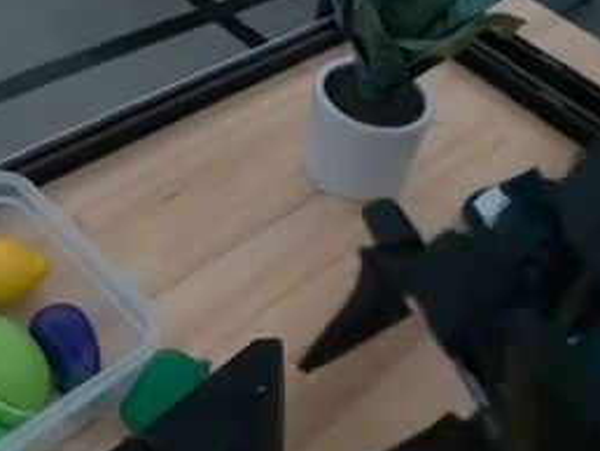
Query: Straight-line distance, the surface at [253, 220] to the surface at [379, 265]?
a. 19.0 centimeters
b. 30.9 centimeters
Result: a
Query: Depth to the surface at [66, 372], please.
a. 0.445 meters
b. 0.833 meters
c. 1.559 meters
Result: a
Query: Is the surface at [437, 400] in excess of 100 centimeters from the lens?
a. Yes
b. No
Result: b
